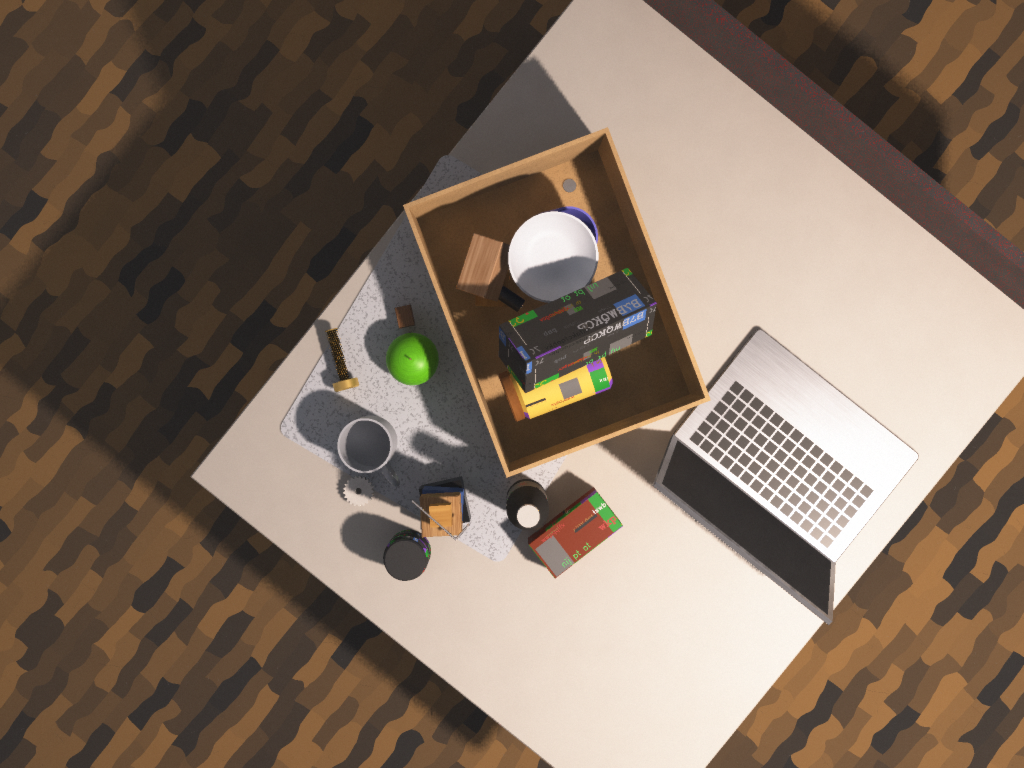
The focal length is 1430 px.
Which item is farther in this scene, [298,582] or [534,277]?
[298,582]

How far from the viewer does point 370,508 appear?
214.5 centimetres

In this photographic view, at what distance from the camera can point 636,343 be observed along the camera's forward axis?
2.134 metres

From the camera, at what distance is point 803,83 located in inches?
77.45

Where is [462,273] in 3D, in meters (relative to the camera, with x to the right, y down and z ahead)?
(-0.069, -0.155, 2.005)

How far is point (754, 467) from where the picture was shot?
2.131 metres

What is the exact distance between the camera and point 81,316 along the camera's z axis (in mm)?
2758

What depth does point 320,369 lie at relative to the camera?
84.18 inches

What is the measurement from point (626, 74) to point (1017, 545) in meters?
1.285

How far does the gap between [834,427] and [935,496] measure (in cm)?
73.6

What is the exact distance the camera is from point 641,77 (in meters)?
2.131

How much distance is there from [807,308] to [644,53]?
1.477 feet

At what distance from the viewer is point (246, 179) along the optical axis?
2.753m

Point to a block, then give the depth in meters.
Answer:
(438,499), 1.968 meters

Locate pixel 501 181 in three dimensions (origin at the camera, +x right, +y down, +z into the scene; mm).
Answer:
(-15, -292, 2065)

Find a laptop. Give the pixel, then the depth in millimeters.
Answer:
(782,468), 2131 millimeters

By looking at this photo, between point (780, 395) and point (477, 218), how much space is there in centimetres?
52.1

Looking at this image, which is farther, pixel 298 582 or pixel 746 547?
pixel 298 582
